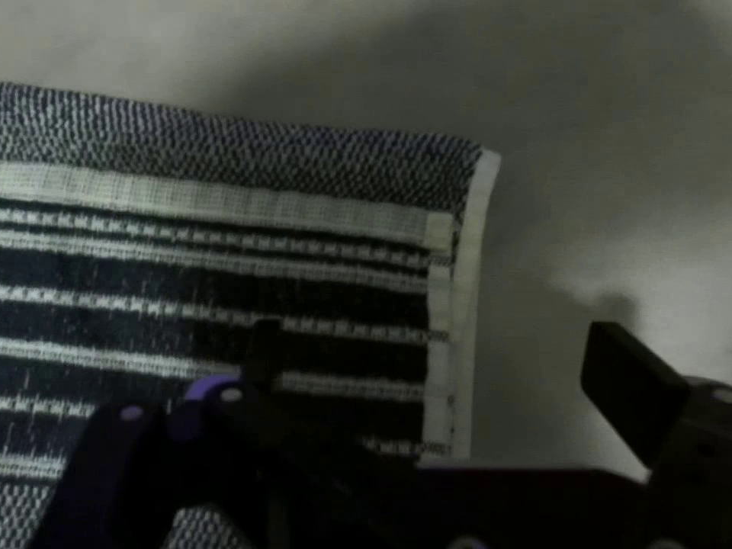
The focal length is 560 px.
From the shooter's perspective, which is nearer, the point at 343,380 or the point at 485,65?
the point at 343,380

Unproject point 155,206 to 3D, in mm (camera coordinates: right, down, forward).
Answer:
(-72, -23, 187)

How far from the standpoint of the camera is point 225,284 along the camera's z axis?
0.184 metres

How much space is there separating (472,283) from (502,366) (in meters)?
0.033

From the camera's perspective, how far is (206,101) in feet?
0.699

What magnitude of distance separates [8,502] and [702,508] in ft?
0.598

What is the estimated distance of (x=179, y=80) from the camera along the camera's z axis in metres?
0.214

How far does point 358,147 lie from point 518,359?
0.095 meters

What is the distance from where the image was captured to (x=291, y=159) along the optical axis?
0.630 feet

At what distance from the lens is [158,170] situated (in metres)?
0.190

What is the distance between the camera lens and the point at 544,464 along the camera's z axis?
19.8 cm

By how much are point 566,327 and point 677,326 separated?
4.2 centimetres

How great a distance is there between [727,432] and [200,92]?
195 millimetres

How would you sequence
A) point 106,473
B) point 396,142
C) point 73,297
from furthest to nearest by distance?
point 396,142 > point 73,297 > point 106,473

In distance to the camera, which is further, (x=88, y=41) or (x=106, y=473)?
(x=88, y=41)

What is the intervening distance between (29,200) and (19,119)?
1.20 inches

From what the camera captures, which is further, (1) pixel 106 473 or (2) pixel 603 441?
(2) pixel 603 441

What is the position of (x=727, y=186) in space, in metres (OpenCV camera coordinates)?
(0.140, -0.034, 0.227)

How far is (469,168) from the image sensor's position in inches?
7.85

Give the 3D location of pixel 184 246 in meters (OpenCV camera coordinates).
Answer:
(-0.061, -0.009, 0.186)

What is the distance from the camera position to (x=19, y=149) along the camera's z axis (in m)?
0.188

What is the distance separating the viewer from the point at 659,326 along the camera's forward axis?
213mm

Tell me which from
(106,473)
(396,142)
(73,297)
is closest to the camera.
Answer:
(106,473)
